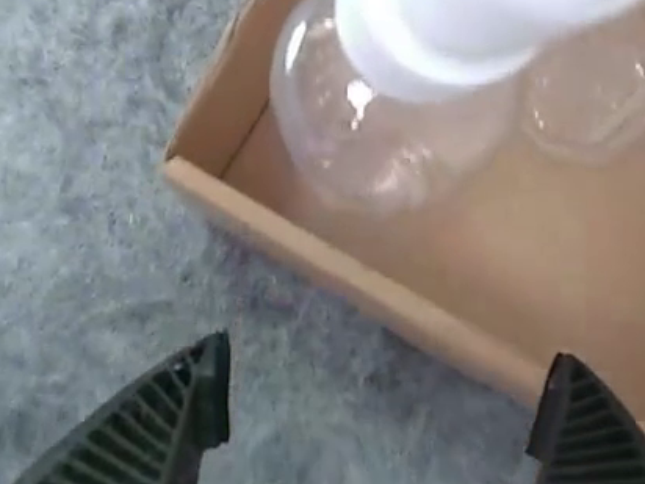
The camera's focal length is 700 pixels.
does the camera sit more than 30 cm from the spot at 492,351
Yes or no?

no

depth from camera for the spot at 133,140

20.6 cm

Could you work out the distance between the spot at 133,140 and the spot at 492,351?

12.0 cm

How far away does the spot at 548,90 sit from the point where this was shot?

21.6 cm

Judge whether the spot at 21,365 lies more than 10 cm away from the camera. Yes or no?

yes

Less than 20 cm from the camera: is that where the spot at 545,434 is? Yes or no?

yes

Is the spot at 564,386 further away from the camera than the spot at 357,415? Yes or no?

no

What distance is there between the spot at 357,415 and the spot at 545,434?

9.1 cm

